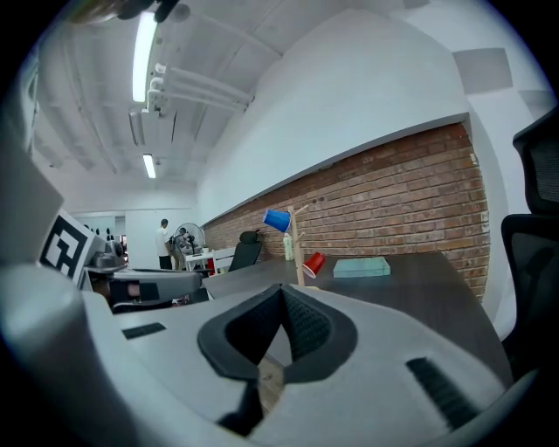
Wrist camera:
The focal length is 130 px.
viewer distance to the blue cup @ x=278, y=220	0.4 m
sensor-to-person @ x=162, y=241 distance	2.6 m
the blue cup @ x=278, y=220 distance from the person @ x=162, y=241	3.6 m
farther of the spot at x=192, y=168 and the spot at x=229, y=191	The spot at x=192, y=168
